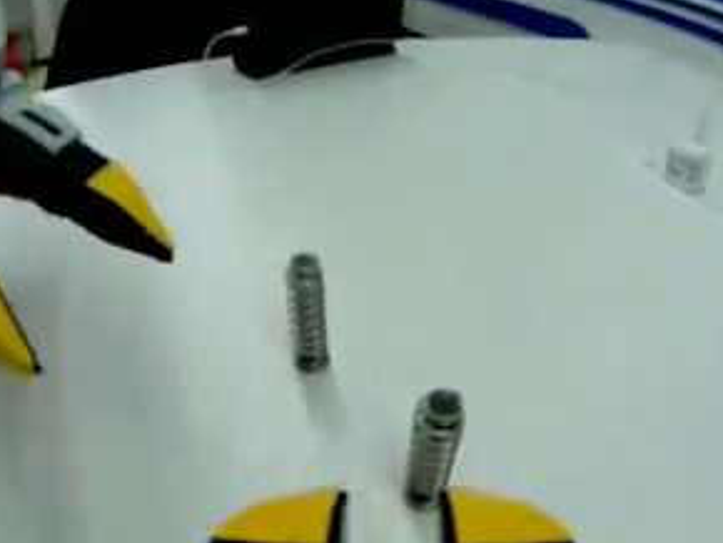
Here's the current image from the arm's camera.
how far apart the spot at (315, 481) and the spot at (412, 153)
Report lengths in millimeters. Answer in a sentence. My estimate is 300 millimetres.
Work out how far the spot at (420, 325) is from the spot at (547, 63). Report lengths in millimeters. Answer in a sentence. It comes to 618 millimetres.
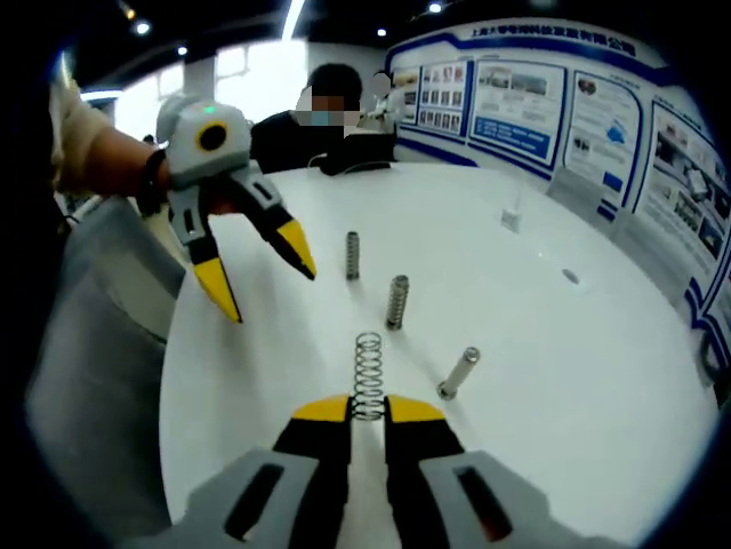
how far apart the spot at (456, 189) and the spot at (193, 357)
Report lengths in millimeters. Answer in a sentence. My estimate is 673 millimetres.
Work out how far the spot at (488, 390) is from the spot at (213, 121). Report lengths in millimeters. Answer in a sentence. It comes to 309 millimetres.
